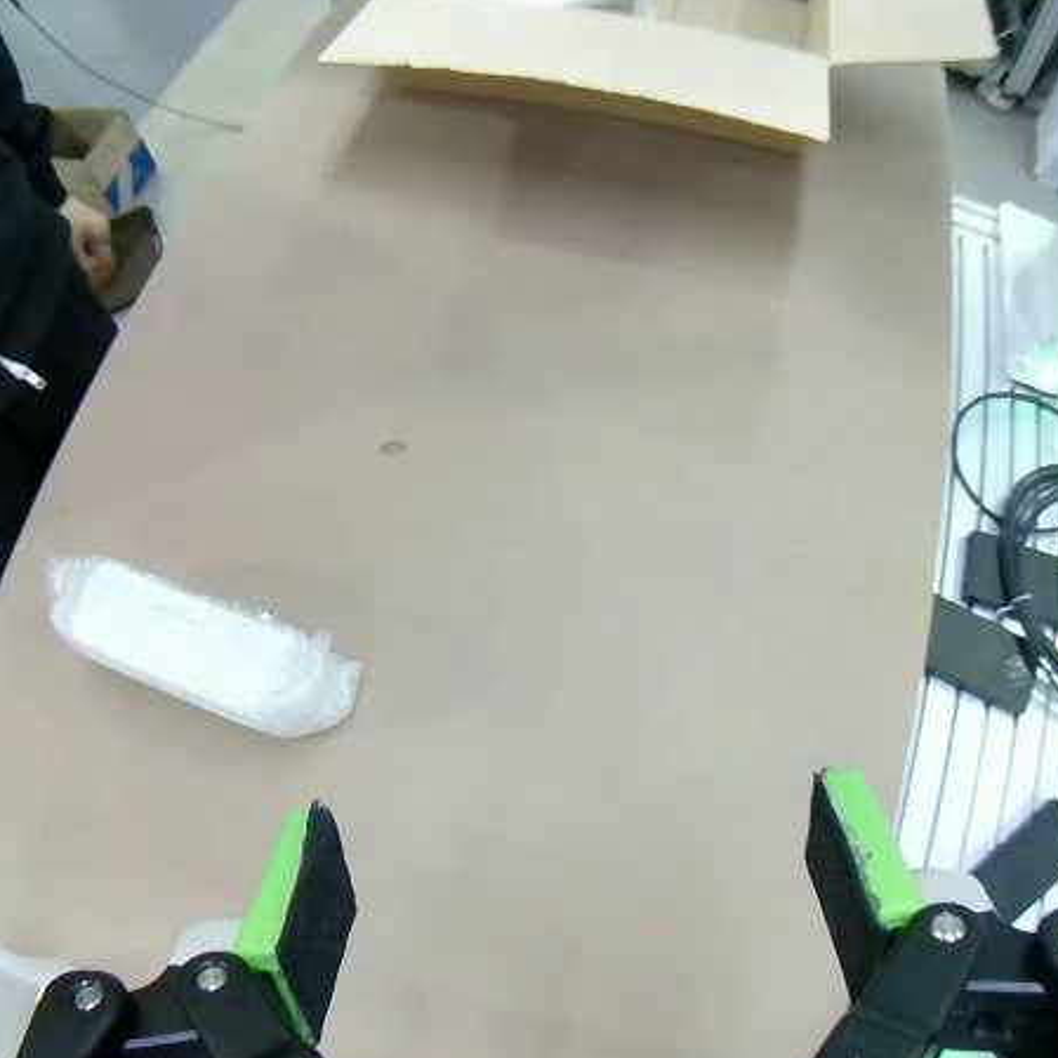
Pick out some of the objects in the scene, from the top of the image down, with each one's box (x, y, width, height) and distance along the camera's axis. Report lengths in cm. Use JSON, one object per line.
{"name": "small cardboard box", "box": [54, 108, 102, 106], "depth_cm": 157.8}
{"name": "bubble-wrapped white package", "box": [49, 556, 312, 182], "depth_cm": 41.8}

